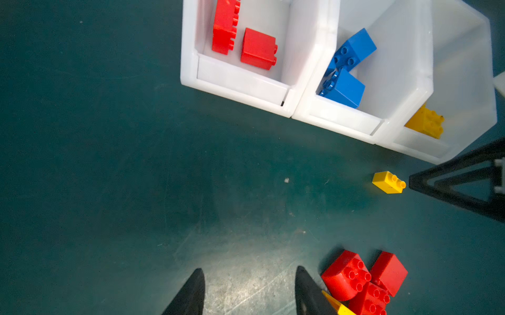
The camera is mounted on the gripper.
Query: Which is nearer to bumping into the bottom border of the picture: the small yellow brick seen at (339, 304) or the blue brick seen at (342, 89)?
Result: the small yellow brick
Query: Is the blue brick seen at (342, 89) most distant from the right or left edge of the photo?
Result: left
Query: If the robot kept only the right half of the image, would the small yellow brick seen at (339, 304) still be visible?
Result: yes
Query: After mirroring the image top-to-bottom, on which side of the gripper, right or left, would the small yellow brick seen at (339, 304) sit?
Result: right
